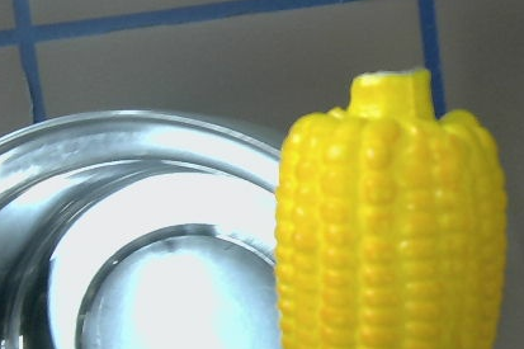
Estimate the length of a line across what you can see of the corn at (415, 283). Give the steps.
True size ≈ 5.0 cm
Endpoints: (277, 283), (501, 283)
Size in the image = 501 - 277 = 224 px
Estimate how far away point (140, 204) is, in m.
0.254
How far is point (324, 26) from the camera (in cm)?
33.9
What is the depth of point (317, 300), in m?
0.124
